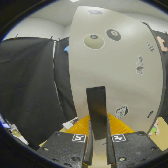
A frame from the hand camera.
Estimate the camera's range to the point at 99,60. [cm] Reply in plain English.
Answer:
The camera is separated from the point at 99,60 by 15.3 centimeters.
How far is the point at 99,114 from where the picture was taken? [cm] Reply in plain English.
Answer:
The range from the camera to the point at 99,114 is 13.2 centimeters.
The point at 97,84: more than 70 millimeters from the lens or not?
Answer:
yes
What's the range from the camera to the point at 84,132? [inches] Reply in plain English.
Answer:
In camera coordinates, the point at 84,132 has a depth of 3.7 inches.
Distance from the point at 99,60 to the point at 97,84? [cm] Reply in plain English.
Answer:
Straight-line distance, the point at 97,84 to the point at 99,60: 5.9 centimeters.
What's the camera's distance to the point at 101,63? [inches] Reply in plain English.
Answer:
In this image, the depth of the point at 101,63 is roughly 6.0 inches.
